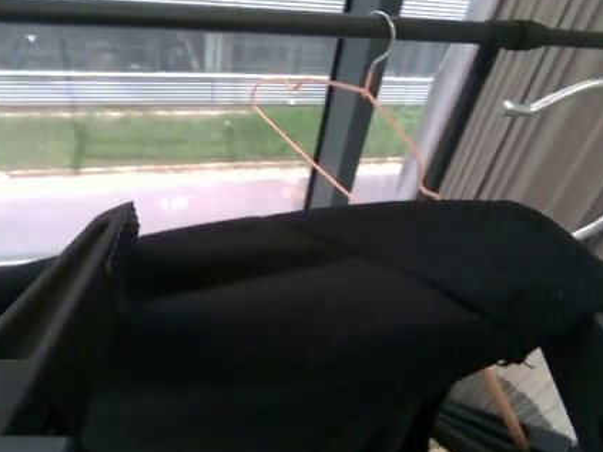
(1) Using depth, how far is point 201,43 from point 158,221, in feet?
Solution: 2.0 ft
(2) How far apart, point to point, are point 543,161 and point 330,149, in feet?
Solution: 2.3 ft
(3) Report the depth value at point 158,221. Measure in feet.
Solution: 5.2 ft
(4) Please report the distance between the lens and point 274,94. Measure in feet.
Solution: 4.7 ft
(5) which one closer to camera, point 543,161 or point 201,43?
Solution: Point 201,43
(6) How far off is point 330,149 from whoever took this picture, in feet?
Solution: 5.1 ft
(7) Is point 502,126 in excess of 8 ft from the lens? Write 1 for yes and 0 for no.
Solution: 0
(8) the camera and point 248,93 less than 9 ft apart? Write 1 for yes and 0 for no.
Solution: 1
